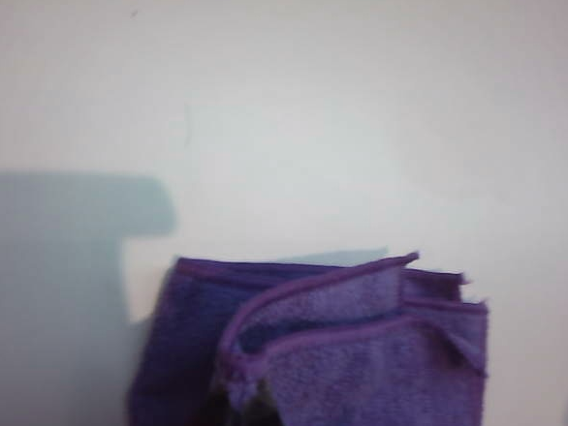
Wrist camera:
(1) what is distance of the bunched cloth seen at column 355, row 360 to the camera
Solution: ~17.8 cm
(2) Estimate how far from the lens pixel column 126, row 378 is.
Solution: ~16.3 cm
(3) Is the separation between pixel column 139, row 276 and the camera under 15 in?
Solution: yes
